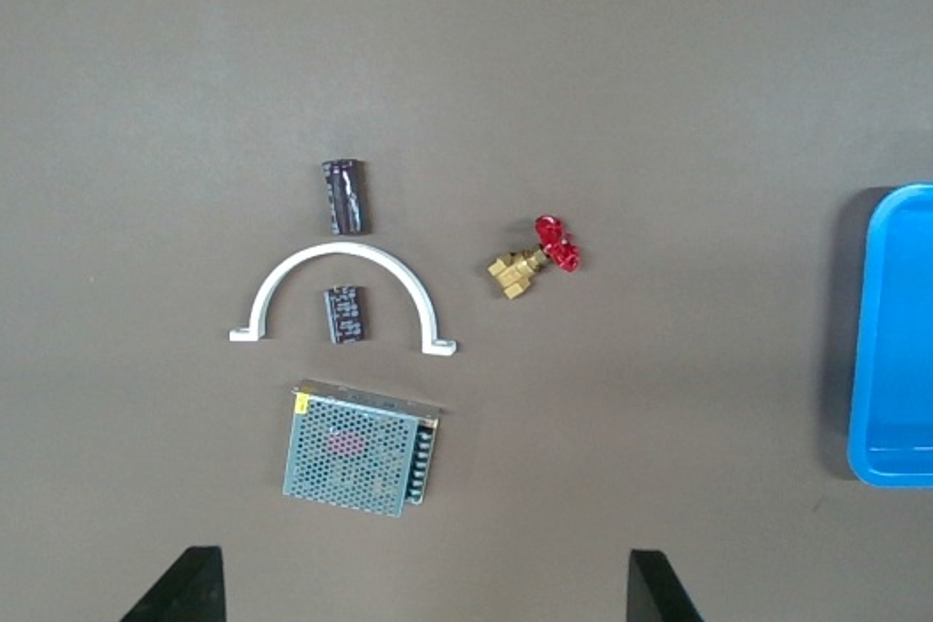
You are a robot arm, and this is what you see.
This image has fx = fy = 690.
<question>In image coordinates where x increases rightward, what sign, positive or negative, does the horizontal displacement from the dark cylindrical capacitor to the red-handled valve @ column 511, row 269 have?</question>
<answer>positive</answer>
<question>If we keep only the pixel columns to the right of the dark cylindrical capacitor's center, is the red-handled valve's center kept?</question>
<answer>yes</answer>
